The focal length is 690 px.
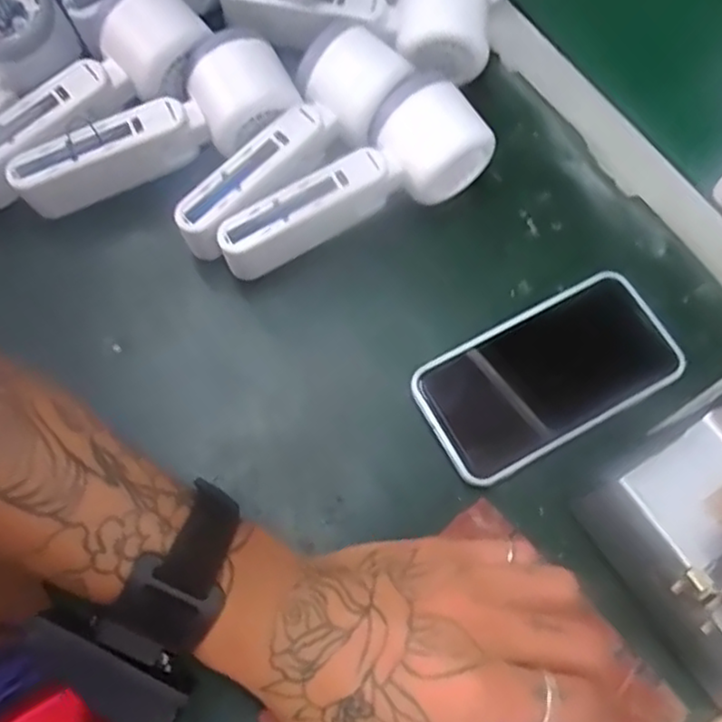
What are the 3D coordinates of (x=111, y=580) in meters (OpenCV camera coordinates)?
(-0.094, 0.082, 0.260)

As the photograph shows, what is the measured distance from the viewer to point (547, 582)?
0.288 metres

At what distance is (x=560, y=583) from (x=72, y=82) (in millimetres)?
363

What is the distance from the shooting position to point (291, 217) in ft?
1.247

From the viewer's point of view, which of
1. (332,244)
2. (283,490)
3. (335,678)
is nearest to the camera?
(335,678)

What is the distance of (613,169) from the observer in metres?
0.438

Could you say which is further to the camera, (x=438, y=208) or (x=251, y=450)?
(x=438, y=208)

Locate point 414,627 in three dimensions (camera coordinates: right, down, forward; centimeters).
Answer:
(2.0, 10.1, 26.3)

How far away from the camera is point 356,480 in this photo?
374mm

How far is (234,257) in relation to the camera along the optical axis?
0.385 meters

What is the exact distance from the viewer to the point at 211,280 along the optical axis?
1.345 feet

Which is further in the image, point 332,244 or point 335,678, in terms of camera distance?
point 332,244

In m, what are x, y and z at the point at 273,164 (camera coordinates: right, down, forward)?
(-0.049, -0.110, 0.389)

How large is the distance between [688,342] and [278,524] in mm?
257

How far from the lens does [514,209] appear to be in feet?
1.413

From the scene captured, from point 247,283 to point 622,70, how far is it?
1.050ft

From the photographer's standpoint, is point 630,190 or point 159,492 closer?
point 159,492

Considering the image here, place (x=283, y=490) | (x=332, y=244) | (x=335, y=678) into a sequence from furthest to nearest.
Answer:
(x=332, y=244) > (x=283, y=490) > (x=335, y=678)

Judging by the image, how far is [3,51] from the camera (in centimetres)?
40.0

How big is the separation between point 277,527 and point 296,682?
0.107 metres

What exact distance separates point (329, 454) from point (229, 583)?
0.117m

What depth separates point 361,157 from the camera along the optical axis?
38.8 centimetres

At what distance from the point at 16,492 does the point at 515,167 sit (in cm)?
33.9
